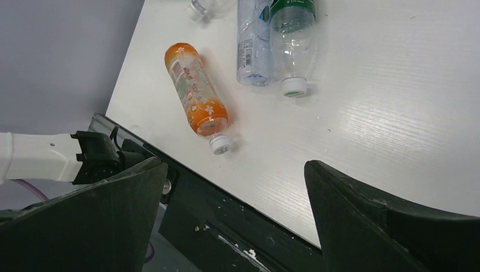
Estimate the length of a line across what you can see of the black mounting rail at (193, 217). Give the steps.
Actual size ≈ 13.8 cm
Opposite edges: (175, 248), (214, 184)
Size in pixels = sqrt((214 - 175)^2 + (248 - 184)^2) = 75 px
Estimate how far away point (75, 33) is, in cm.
57.5
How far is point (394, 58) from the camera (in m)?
0.292
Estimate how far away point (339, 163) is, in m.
0.309
